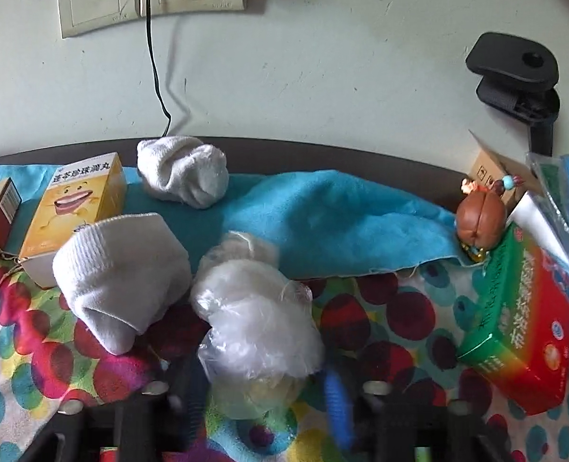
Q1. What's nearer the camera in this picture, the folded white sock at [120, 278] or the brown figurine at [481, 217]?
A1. the folded white sock

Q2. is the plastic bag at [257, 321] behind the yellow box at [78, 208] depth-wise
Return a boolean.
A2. false

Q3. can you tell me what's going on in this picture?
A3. a gripper is reaching over a colorful dotted cloth with a clear plastic bundle, some bunched pale fabric items, a few small boxes and a brown ornament on it.

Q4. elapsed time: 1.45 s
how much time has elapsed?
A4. 1.45 seconds

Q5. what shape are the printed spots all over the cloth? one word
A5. round

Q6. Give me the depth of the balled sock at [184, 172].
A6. 15.6 centimeters

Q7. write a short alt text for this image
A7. assorted small items on a colorful dotted cloth against a pale wall, seen from a gripper camera.

